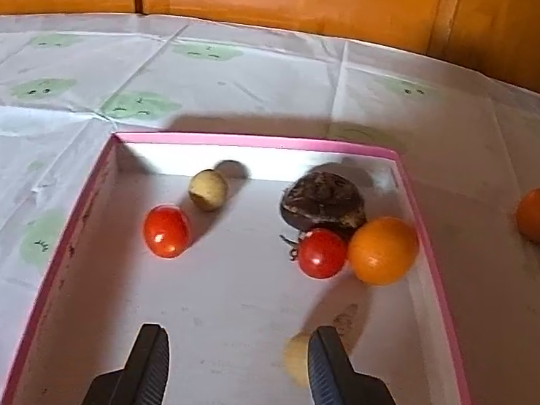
<question>Which way should I push the dark lumpy fruit located at (324, 203) to get it farther from the small pale ball located at (209, 190): right or left, from the camera's view?</question>
<answer>Right.</answer>
<question>Suppose the small pale ball located at (209, 190) and the orange located at (384, 250) swapped positions. From the camera's view, which side of the orange located at (384, 250) would the small pale ball located at (209, 190) sit on, left or right?</question>
<answer>Right.</answer>
